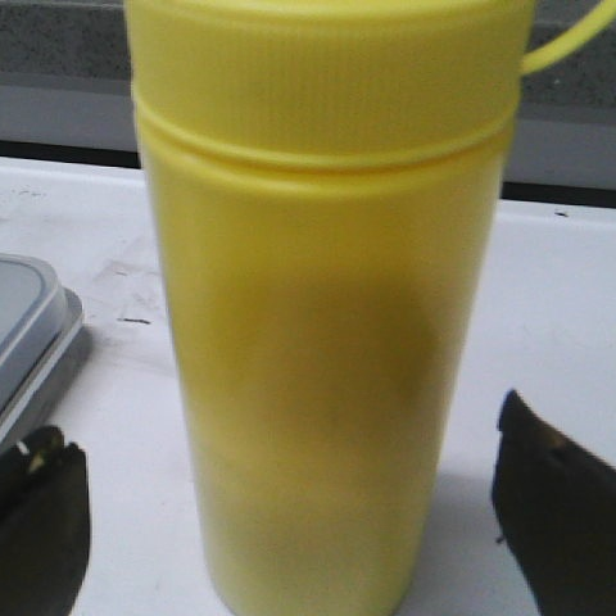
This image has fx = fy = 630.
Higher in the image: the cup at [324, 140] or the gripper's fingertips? the cup at [324, 140]
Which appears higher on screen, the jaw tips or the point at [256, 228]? the point at [256, 228]
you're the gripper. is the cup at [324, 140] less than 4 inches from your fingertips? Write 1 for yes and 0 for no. 1
